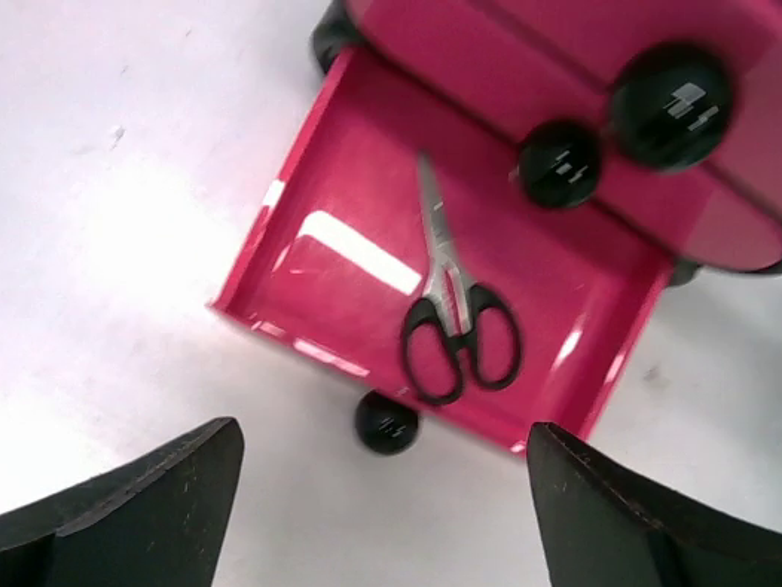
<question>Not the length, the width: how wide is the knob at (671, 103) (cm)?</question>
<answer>2.8 cm</answer>
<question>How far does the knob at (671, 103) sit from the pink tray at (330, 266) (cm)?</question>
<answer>16.5 cm</answer>
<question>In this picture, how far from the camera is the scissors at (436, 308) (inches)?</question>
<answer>10.9 in</answer>
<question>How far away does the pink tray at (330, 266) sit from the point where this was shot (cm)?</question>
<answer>26.9 cm</answer>
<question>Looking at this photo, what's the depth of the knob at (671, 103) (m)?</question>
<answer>0.138 m</answer>
